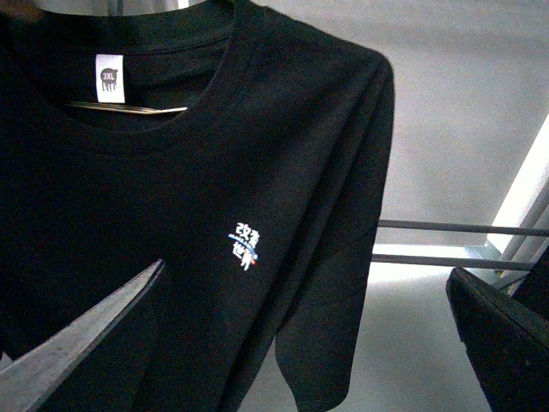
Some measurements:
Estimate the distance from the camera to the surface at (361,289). Its depth is about 33.9cm.
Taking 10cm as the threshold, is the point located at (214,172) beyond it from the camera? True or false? true
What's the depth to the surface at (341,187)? 29.3cm.
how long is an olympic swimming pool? an olympic swimming pool is 50 meters long.
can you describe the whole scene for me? a black shirt is hanging on the left side, with its neckline and one sleeve in view. behind it there's a plain grey-white background with dark horizontal bars on the right. dark gripper parts poke in from the lower left and right edges.
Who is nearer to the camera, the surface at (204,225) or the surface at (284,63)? Closer: the surface at (284,63)
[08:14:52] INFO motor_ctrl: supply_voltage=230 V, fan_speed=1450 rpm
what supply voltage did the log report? the log reported a supply voltage of 230 v.
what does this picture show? it shows a black t-shirt hanging up in front of a pale background, with dark gripper fingers at the edges.
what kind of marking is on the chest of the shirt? it's a small print of white chinese-style characters with a bit of blue and red.
